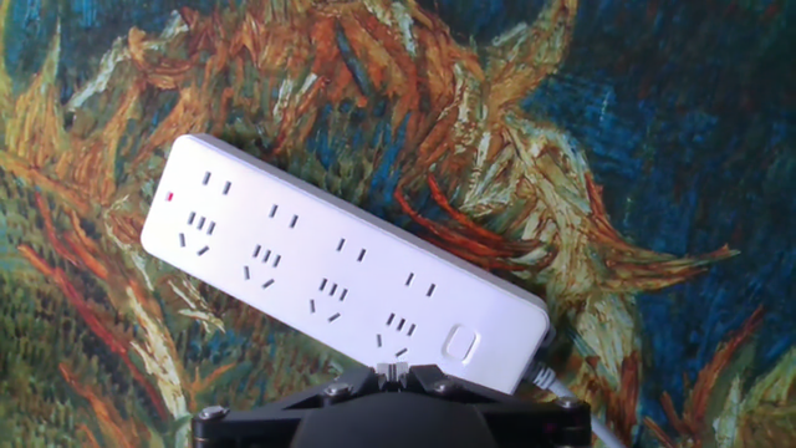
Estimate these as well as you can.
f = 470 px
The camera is 31.0 cm above the tabletop.
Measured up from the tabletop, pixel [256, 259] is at 3.7 cm.
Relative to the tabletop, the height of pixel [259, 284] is 3.7 cm.
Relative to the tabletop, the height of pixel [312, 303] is 3.6 cm.
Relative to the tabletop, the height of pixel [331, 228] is 3.6 cm.
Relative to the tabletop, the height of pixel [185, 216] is 3.8 cm.
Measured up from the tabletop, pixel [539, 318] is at 2.8 cm.
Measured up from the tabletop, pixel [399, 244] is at 3.5 cm.
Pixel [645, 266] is 0.0 cm above the tabletop.
